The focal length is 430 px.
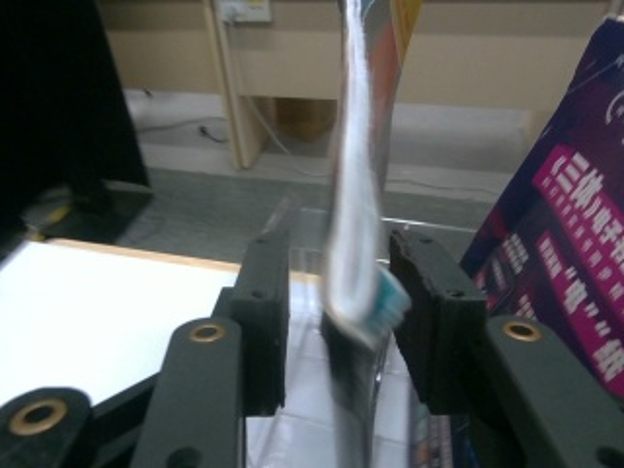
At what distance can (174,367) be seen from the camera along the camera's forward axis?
60 millimetres

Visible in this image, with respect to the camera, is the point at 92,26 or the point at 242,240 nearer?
the point at 92,26

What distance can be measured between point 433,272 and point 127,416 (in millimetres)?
60

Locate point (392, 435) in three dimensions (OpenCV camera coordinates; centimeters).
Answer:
(5.8, 14.5, 30.5)

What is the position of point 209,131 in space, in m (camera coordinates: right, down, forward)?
(-0.470, -0.469, 1.932)

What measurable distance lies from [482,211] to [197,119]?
135.2 centimetres

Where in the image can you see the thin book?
[357, 195]

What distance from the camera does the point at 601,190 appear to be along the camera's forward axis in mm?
172

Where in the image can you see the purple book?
(613, 195)

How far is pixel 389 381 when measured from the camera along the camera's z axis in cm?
33.6

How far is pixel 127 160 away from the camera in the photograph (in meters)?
1.381

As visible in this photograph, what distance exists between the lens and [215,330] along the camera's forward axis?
70mm

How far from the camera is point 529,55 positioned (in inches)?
48.17

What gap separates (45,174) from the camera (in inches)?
56.61

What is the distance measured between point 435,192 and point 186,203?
2.976 ft

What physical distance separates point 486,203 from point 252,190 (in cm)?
83.5

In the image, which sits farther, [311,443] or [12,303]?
[12,303]

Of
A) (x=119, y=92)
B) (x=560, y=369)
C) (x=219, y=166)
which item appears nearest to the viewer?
(x=560, y=369)

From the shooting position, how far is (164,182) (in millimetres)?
1657
